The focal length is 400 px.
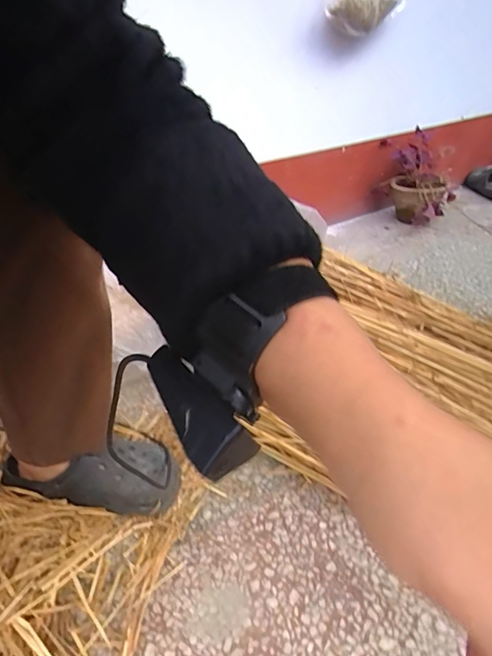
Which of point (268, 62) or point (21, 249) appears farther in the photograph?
point (268, 62)

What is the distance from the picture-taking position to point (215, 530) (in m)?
0.535

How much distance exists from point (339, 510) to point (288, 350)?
0.463m

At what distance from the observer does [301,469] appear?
576mm

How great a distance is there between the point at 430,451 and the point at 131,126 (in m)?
0.187

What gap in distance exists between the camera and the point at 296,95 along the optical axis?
112.7 centimetres

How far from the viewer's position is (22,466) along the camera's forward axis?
54.5 cm

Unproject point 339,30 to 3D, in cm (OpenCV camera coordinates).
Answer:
(22.6, -71.8, 96.5)

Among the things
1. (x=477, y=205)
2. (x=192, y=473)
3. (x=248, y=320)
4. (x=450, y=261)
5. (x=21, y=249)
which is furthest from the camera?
(x=477, y=205)

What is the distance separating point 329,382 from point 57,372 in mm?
358

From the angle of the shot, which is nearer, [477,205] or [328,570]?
[328,570]

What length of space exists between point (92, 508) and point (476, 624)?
1.778 feet

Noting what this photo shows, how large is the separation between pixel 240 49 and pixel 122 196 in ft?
3.887

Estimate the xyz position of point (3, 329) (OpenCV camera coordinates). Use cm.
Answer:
(-23.5, 0.1, 38.8)

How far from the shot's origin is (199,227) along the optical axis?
176 mm

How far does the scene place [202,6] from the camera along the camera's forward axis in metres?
1.129

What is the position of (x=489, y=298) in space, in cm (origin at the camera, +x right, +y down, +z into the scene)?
(60.0, -7.3, 98.4)

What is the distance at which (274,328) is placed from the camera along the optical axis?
0.169 meters

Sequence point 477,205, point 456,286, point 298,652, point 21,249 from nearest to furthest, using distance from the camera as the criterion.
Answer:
point 21,249 → point 298,652 → point 456,286 → point 477,205

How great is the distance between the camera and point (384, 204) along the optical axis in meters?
1.397

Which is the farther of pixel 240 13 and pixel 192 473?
pixel 240 13

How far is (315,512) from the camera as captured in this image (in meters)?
0.546

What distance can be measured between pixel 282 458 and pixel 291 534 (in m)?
0.106
